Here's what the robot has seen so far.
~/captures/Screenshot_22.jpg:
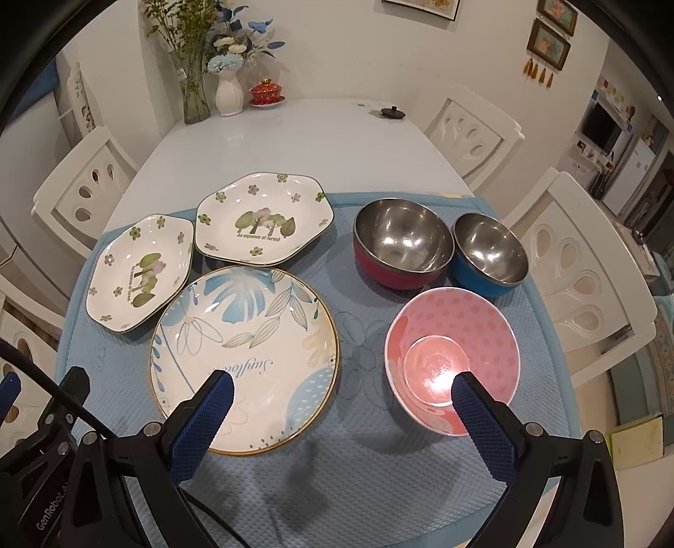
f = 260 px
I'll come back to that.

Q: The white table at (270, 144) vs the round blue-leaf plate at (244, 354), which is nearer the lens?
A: the round blue-leaf plate
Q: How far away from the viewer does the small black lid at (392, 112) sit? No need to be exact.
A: approx. 0.63 m
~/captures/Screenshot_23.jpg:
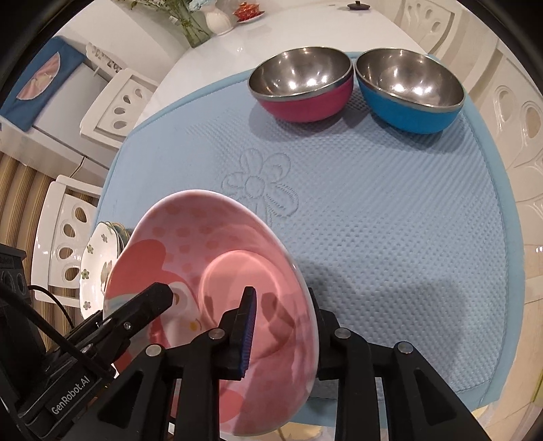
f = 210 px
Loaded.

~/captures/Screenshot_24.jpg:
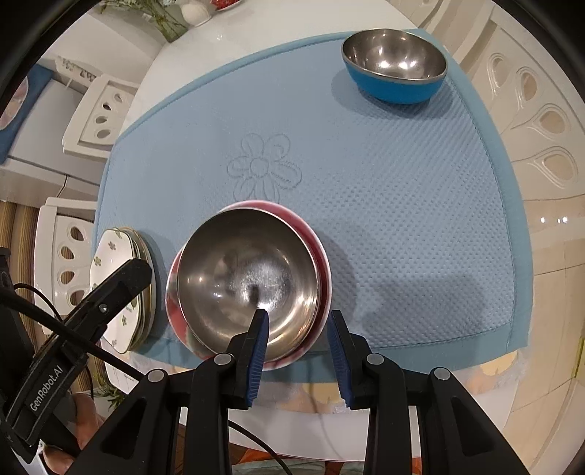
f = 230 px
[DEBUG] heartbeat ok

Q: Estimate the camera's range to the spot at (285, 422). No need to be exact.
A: approx. 0.22 m
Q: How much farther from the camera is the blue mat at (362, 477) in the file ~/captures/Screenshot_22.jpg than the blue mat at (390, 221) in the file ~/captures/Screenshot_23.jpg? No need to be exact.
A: 0.04 m
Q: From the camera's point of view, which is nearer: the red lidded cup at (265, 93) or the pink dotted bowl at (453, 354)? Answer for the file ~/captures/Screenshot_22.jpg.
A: the pink dotted bowl
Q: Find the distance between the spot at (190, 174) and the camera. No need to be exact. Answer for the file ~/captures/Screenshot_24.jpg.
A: approx. 0.28 m
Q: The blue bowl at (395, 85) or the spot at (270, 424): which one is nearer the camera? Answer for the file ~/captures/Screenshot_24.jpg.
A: the blue bowl at (395, 85)
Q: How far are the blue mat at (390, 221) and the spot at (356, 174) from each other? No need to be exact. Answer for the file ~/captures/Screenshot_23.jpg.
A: approx. 0.06 m
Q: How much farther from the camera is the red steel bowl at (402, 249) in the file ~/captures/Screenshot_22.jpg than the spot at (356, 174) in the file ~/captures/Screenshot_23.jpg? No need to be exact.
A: 0.13 m
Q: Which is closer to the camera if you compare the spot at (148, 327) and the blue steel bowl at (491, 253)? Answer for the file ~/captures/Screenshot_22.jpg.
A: the spot at (148, 327)
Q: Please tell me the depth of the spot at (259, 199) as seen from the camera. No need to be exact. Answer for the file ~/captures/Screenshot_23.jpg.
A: approx. 0.21 m
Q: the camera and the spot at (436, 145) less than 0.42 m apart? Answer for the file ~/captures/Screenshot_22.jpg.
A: no
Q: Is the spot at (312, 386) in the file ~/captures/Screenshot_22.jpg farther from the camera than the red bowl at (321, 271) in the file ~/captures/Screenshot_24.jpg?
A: yes
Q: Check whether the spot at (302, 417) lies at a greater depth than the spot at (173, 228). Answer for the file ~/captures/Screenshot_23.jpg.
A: yes
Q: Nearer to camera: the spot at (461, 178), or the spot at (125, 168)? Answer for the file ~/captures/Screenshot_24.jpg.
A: the spot at (461, 178)
